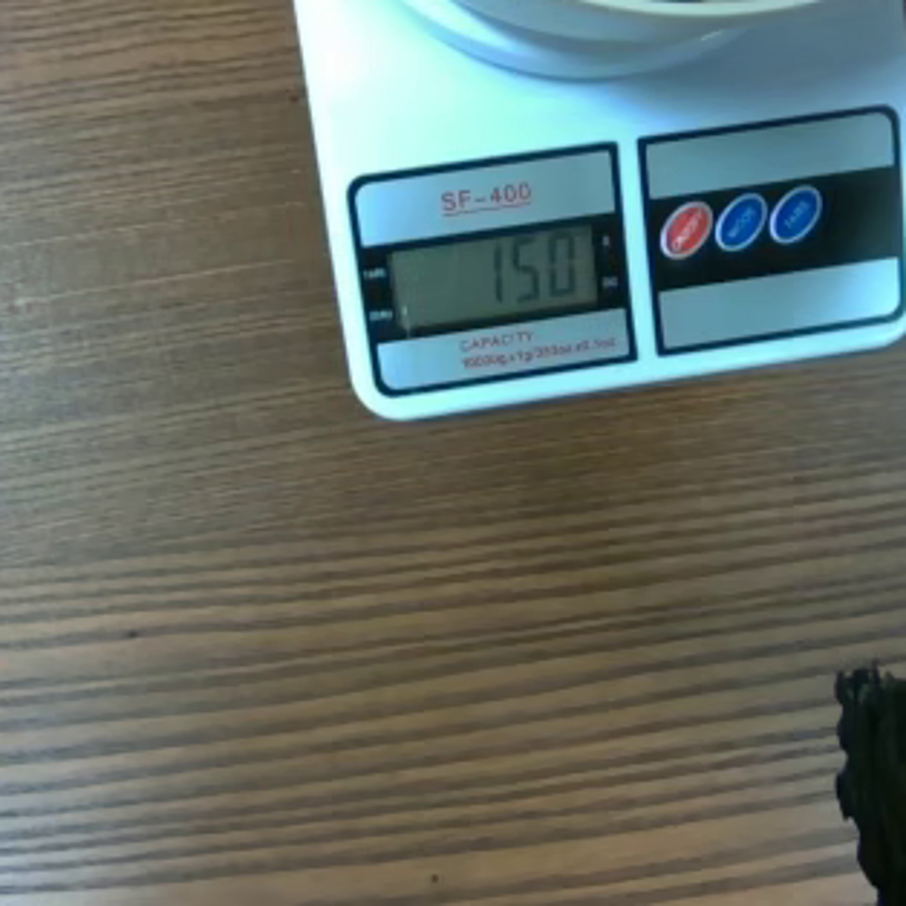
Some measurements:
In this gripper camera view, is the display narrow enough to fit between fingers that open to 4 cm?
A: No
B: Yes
B

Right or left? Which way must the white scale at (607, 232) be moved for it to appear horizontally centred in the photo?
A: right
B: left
B

